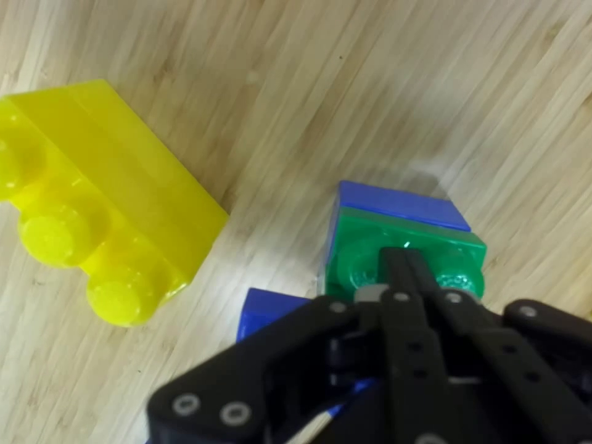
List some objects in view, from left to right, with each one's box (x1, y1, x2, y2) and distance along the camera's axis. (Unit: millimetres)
green toy block: [325, 208, 487, 300], 175 mm
blue toy block: [337, 181, 471, 232], 217 mm

